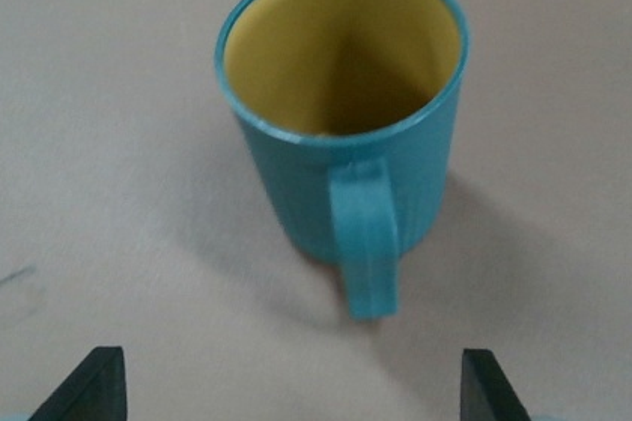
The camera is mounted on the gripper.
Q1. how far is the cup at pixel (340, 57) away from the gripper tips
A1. 13.6 cm

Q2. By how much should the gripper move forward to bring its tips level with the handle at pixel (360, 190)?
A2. 1.2 cm

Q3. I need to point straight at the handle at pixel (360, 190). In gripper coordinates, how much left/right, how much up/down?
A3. 1.9 cm right and 5.3 cm up

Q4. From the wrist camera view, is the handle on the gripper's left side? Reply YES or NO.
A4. NO

